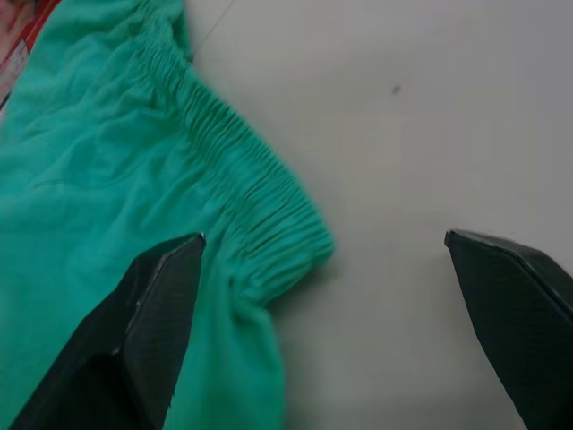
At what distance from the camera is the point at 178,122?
0.470 feet

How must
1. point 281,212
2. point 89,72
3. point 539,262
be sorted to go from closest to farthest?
point 539,262 < point 281,212 < point 89,72

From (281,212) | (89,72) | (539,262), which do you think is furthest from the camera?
(89,72)

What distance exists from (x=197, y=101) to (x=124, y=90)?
0.152 ft

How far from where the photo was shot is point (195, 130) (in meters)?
0.135

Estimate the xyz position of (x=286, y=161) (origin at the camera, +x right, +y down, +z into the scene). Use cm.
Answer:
(0.0, -2.1, 14.3)

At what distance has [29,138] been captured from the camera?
0.171 metres

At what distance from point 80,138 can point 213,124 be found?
0.218ft

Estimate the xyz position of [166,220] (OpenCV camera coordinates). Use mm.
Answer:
(-44, 3, 127)

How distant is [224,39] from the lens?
195mm

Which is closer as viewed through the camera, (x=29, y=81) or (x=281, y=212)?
(x=281, y=212)

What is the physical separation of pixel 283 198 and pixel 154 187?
5.7 centimetres

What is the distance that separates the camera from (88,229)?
0.139m

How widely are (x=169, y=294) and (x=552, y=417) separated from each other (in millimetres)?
76

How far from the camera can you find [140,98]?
0.151 meters

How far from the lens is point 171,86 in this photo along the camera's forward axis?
0.482ft

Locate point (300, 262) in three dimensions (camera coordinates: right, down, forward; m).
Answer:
(0.004, 0.014, 0.100)

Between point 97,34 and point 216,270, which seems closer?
point 216,270

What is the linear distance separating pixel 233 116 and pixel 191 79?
0.096ft

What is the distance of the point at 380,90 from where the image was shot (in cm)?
13.0

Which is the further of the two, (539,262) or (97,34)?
(97,34)

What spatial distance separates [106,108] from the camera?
16.0 centimetres

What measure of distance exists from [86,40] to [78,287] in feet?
0.450
